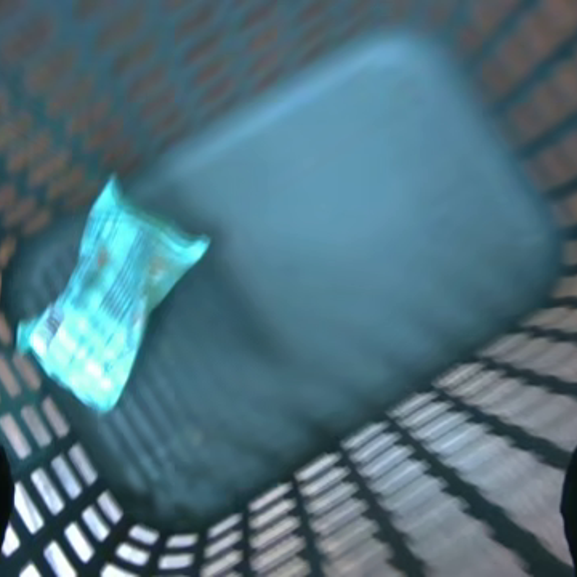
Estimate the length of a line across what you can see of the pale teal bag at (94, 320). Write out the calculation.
Actual size: about 12.5 cm
Endpoints: (57, 381), (156, 219)
Size in the image = sqrt((156 - 57)^2 + (381 - 219)^2) = 190 px
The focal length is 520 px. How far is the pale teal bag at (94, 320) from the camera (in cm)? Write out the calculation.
Distance from the camera = focal length * actual size / size in the image = 520 * 12.5 / 190 = 34.2 cm
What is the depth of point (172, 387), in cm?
36.0
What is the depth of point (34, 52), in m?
0.220
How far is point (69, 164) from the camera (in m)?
0.305
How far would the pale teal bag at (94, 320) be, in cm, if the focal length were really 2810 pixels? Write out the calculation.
Distance from the camera = focal length * actual size / size in the image = 2810 * 12.5 / 190 = 184.9 cm
